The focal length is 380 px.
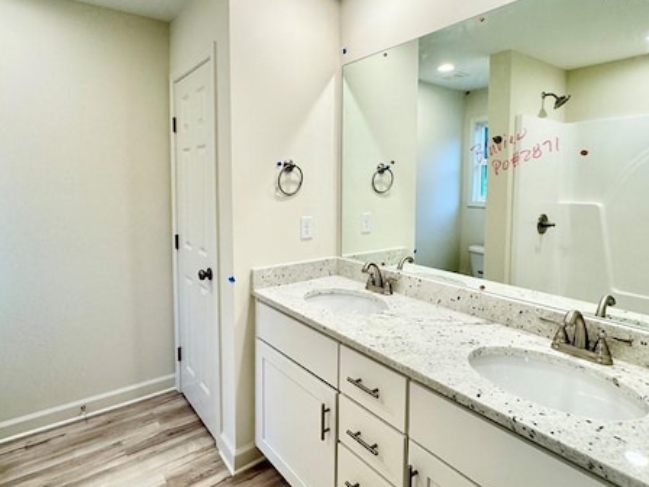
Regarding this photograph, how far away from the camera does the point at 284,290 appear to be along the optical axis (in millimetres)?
1867

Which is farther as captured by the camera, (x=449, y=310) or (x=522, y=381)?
(x=449, y=310)

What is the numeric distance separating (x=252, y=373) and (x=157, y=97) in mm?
1807

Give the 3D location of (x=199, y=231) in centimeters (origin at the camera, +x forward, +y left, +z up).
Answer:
(212, 73, 8)

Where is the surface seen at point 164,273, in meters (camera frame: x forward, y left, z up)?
(2.50, 1.11, -0.20)

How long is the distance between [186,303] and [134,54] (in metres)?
1.61

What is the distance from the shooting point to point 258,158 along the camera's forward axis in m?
1.81

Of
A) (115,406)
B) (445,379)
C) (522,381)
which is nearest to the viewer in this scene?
(445,379)

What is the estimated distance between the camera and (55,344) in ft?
7.03

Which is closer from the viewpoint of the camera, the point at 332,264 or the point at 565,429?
the point at 565,429

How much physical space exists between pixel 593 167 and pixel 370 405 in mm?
1097

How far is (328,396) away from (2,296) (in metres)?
1.87

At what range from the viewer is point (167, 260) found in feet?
8.24

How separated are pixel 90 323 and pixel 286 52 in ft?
6.46

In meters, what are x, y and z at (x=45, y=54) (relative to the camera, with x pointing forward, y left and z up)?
(1.93, 1.57, 1.06)

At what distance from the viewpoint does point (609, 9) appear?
4.05 feet

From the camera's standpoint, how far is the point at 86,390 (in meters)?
2.28

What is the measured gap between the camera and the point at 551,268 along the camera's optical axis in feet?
4.87

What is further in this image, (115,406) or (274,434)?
(115,406)

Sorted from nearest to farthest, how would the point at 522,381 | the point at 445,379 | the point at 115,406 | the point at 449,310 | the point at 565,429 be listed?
the point at 565,429 < the point at 445,379 < the point at 522,381 < the point at 449,310 < the point at 115,406

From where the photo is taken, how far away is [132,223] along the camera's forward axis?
7.67ft

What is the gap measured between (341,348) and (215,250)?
0.89m

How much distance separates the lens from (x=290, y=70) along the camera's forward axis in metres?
1.87
